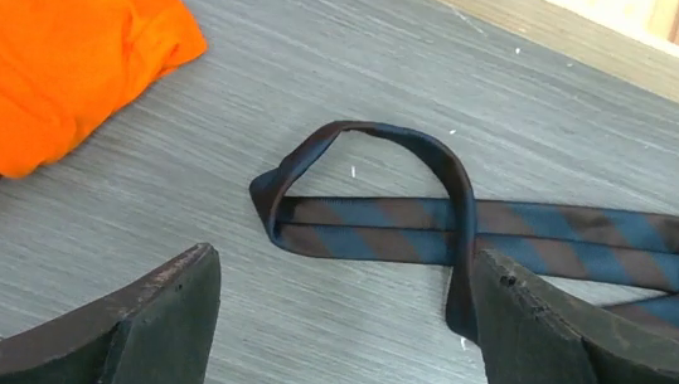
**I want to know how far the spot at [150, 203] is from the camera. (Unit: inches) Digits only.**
13.0

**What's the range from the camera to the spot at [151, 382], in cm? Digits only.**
10.0

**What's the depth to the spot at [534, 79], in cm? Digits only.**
35.7

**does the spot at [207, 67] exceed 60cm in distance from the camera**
No

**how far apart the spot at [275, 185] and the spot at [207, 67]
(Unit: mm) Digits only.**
93

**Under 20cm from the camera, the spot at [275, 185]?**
No

